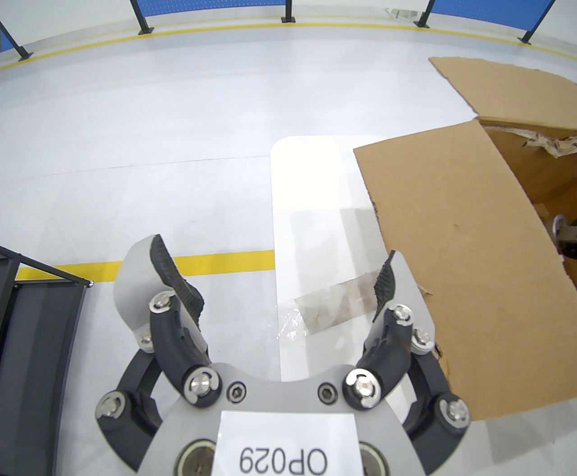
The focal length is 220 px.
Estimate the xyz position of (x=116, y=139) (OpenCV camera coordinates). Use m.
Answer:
(-1.045, -0.671, 1.311)

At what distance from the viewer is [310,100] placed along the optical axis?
58.61 inches

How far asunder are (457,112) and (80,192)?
8.335 feet

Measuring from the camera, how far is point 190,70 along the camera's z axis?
5.403 feet

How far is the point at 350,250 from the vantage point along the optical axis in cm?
72.7

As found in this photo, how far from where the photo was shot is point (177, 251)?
1001 mm

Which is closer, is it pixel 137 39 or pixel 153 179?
pixel 153 179

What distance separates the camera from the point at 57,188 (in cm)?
115.0

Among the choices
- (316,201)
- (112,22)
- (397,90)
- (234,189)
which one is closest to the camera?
(316,201)

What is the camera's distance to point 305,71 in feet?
5.41

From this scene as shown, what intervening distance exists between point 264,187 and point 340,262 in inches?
25.53

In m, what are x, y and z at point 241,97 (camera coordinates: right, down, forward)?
(-0.272, -1.041, 1.493)

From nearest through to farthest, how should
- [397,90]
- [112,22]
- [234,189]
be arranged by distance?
[234,189]
[397,90]
[112,22]

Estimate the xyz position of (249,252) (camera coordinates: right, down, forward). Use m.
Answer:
(-0.145, 0.036, 1.008)

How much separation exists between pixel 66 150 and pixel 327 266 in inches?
68.79

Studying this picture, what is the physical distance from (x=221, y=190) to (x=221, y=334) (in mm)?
712

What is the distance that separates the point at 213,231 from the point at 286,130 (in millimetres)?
808

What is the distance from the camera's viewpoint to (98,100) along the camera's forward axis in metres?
1.49

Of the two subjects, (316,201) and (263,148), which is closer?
(316,201)

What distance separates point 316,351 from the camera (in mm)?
586

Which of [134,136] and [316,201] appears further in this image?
[134,136]

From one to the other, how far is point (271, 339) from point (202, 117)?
1.42 meters

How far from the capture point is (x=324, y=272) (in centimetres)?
68.7
